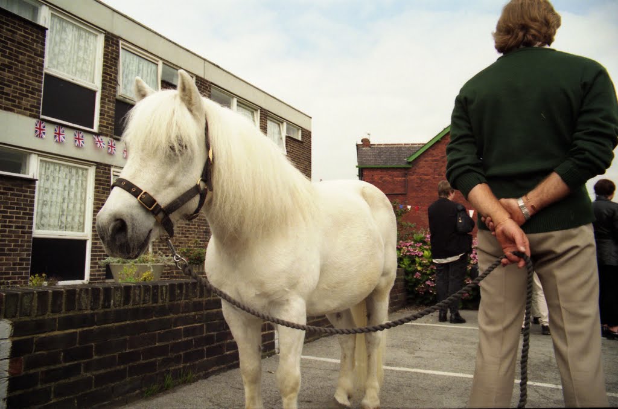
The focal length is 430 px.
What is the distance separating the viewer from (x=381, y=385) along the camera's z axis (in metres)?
3.61

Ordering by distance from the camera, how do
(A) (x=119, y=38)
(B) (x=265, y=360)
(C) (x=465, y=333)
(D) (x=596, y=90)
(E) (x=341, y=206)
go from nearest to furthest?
(D) (x=596, y=90) < (E) (x=341, y=206) < (B) (x=265, y=360) < (C) (x=465, y=333) < (A) (x=119, y=38)

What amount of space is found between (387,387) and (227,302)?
6.85ft

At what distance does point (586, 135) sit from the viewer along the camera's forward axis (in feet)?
5.21

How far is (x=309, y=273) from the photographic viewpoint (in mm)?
2439

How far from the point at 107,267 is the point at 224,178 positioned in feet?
31.1

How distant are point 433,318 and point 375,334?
5.16 m

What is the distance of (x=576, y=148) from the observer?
5.22 ft

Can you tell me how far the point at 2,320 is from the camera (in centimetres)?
250

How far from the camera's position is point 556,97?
5.36 feet

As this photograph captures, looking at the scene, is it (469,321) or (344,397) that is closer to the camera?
(344,397)

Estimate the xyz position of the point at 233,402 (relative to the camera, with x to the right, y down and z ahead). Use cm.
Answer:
(-58, 152, 333)

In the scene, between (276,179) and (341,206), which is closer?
(276,179)

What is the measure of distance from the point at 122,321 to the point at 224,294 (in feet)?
4.74

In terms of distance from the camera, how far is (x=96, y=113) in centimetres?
1033

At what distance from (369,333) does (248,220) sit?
5.33ft

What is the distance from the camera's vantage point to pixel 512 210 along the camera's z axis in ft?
5.49

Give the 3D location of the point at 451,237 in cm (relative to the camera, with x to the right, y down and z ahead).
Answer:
(241, 56, 736)

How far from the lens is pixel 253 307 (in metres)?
2.34

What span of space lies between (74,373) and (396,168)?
24857mm

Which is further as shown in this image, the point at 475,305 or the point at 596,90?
the point at 475,305

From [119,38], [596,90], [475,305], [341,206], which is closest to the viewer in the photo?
[596,90]

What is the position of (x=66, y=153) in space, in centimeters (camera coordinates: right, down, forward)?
(-534, -111, 954)
